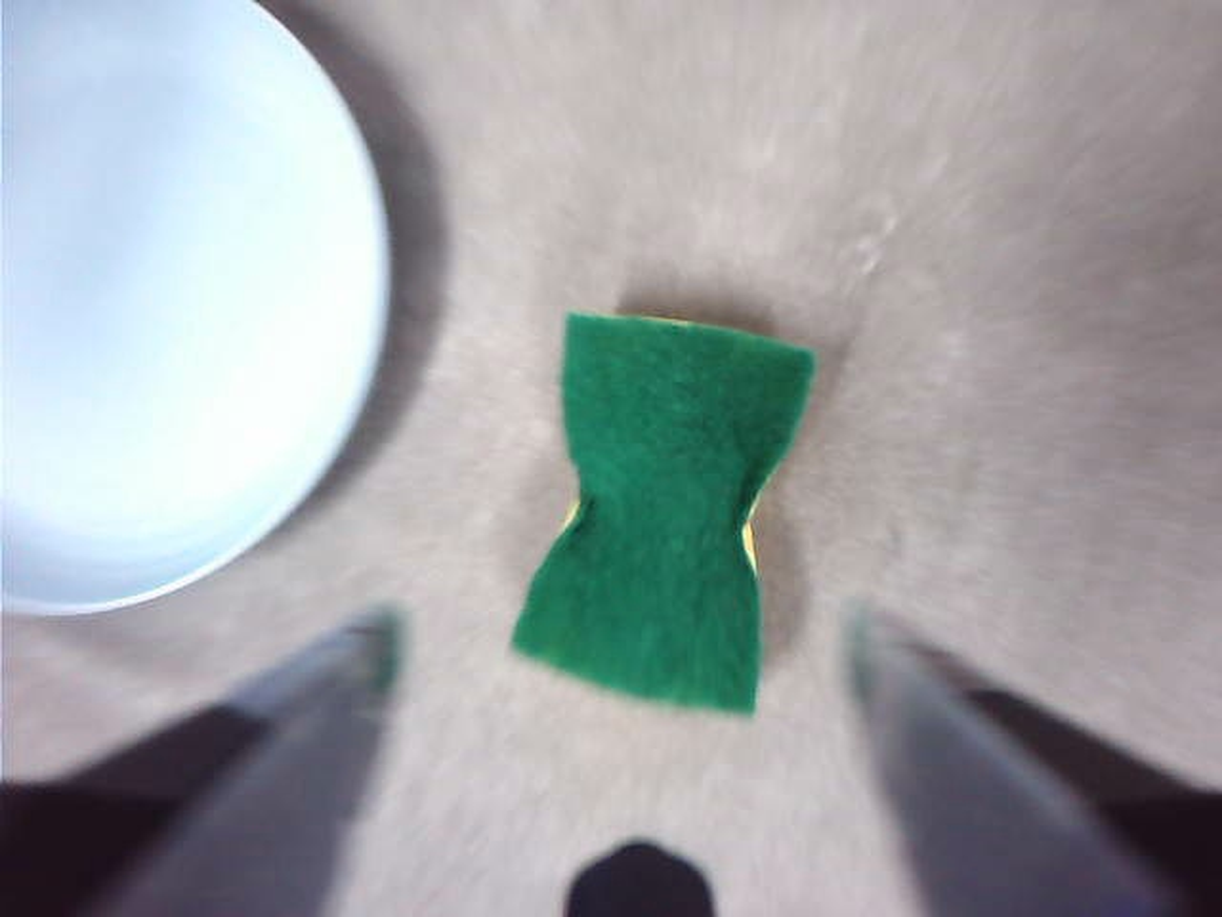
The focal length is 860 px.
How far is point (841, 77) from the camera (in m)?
0.258
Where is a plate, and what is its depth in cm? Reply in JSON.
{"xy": [163, 289], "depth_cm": 28.2}
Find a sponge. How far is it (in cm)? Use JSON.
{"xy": [661, 509], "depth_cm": 22.6}
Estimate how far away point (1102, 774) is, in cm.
8.4
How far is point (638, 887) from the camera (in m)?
0.256
